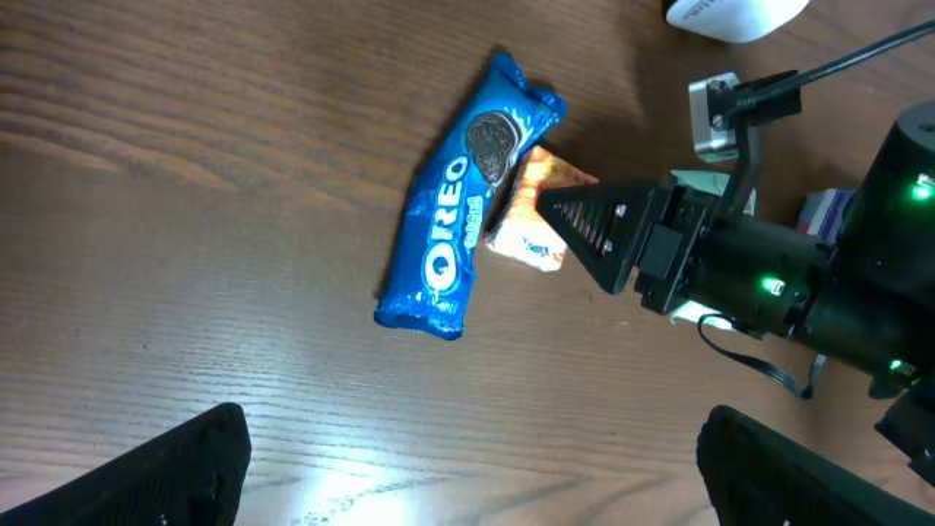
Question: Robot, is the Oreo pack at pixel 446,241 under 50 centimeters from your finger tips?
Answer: Yes

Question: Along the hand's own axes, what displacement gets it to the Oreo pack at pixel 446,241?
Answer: Left 1.6 centimeters, then down 4.7 centimeters, then forward 20.3 centimeters

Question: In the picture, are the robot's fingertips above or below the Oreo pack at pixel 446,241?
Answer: Below

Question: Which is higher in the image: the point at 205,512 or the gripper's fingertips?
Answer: The gripper's fingertips

